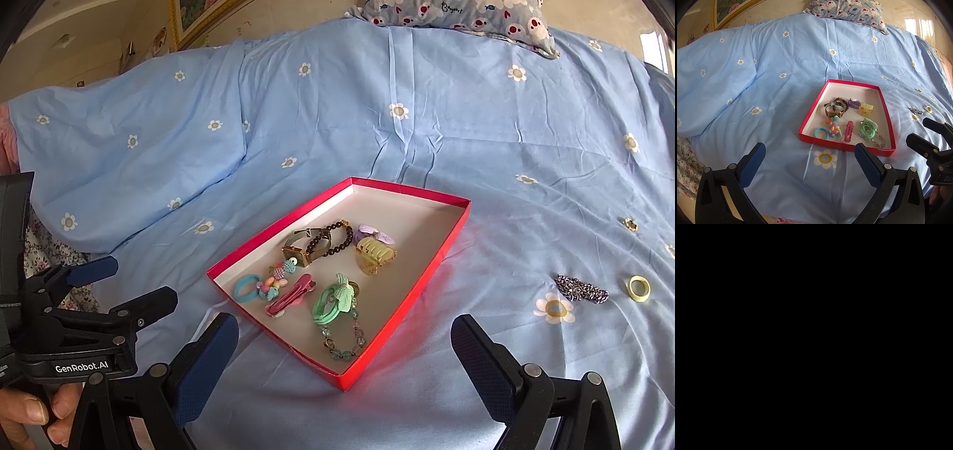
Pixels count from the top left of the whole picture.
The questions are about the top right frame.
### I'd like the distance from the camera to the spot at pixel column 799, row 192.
approximately 16.2 centimetres

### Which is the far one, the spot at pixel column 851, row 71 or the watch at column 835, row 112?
the spot at pixel column 851, row 71

